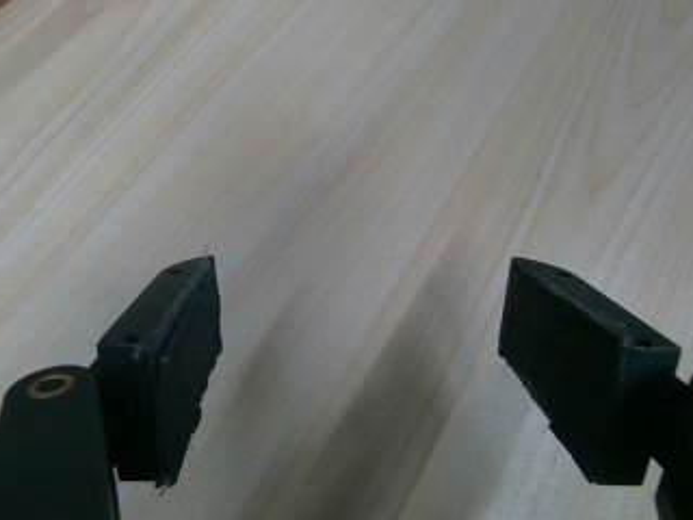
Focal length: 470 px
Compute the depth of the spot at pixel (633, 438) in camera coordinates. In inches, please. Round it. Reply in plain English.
Measured from the camera, the spot at pixel (633, 438) is 3 inches away.
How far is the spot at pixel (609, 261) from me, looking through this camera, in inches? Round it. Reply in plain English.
The z-distance from the camera to the spot at pixel (609, 261) is 6 inches.
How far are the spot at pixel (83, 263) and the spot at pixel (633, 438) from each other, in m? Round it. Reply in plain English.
Between the spot at pixel (83, 263) and the spot at pixel (633, 438), the distance is 0.13 metres.
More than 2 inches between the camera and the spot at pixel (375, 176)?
yep
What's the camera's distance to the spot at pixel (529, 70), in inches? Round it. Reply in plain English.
Measured from the camera, the spot at pixel (529, 70) is 7 inches away.
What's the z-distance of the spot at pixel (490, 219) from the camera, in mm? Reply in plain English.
The spot at pixel (490, 219) lies at roughly 146 millimetres from the camera.
